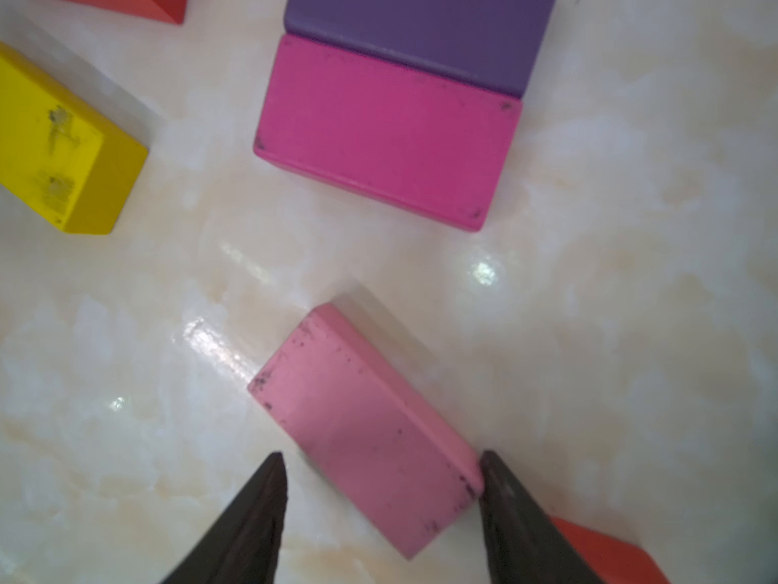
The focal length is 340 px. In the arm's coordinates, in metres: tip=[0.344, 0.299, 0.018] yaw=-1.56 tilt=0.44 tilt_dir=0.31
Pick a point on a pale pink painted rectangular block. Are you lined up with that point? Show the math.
Pale pink painted rectangular block: at (358, 428)
Spot straight below the gripper: (382, 476)
Gap right in the picture ≈ -0.005 m
Gap up in the picture ≈ 0.018 m
Picture right, in the arm's axes = (cos(yaw), sin(yaw)) = (cos(-1.56), sin(-1.56)) = (0.011, -1.000)
Picture up, in the arm's axes = (-sin(yaw), cos(yaw)) = (1.000, 0.011)
Move = gap right × picture right + gap up × picture up = -0.005 × (0.011, -1.000) + 0.018 × (1.000, 0.011) = (0.018, 0.005) m
New position = tip + move = (0.344, 0.299) + (0.018, 0.005) = (0.362, 0.304) m
Distance to move = √(0.018² + 0.005²) = 0.019 m
Lined up (within 0.02 m)? 0.019 < 0.02, so yes
